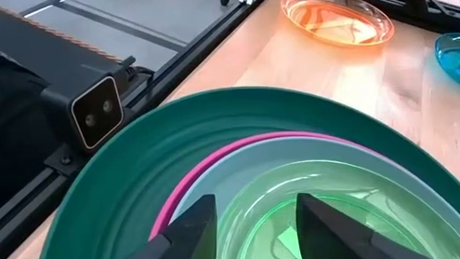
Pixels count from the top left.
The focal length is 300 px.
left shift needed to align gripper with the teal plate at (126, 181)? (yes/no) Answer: yes
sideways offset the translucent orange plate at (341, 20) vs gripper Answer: Just about 15.1 centimeters to the right.
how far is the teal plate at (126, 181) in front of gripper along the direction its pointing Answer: 7.0 centimeters ahead.
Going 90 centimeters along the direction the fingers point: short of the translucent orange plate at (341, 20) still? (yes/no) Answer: no
